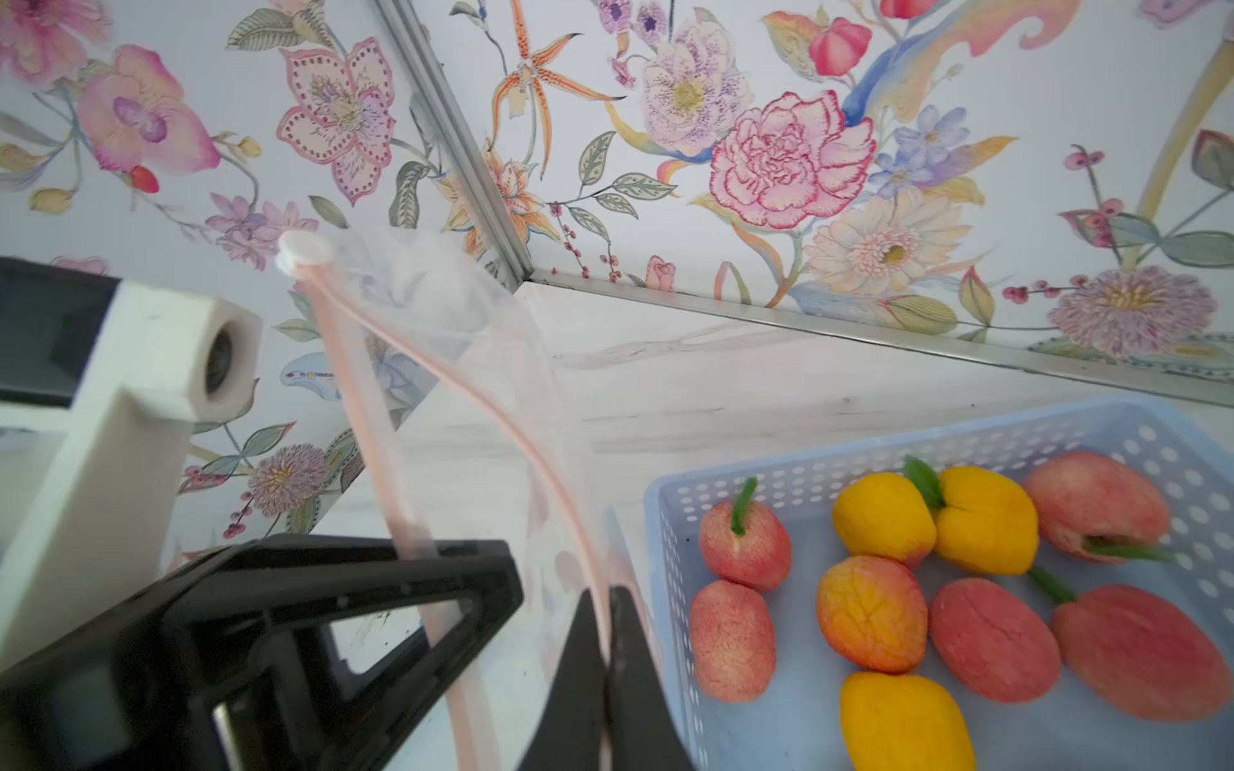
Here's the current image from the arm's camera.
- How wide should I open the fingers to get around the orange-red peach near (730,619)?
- Around 5.5cm
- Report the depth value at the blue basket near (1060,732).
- Around 25.3cm
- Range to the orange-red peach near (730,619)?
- Around 29.0cm
